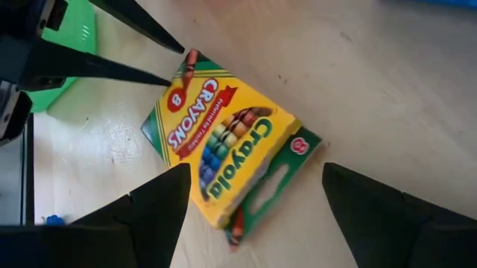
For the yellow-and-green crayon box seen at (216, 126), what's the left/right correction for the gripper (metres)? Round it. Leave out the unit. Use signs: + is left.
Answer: +0.02
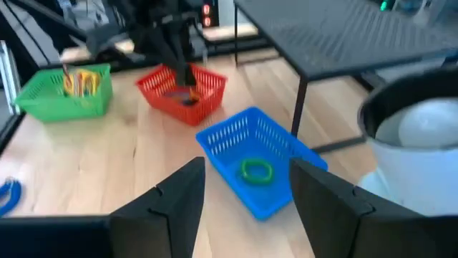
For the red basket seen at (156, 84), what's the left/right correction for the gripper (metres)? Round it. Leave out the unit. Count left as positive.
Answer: +0.16
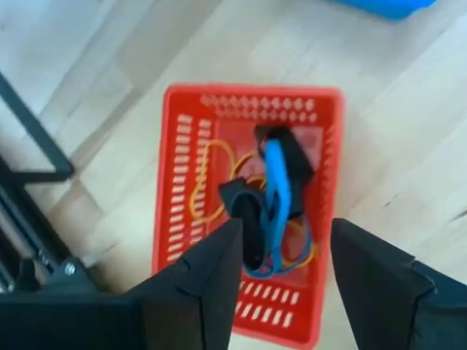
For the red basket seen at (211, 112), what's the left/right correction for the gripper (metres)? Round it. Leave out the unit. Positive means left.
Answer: +0.04
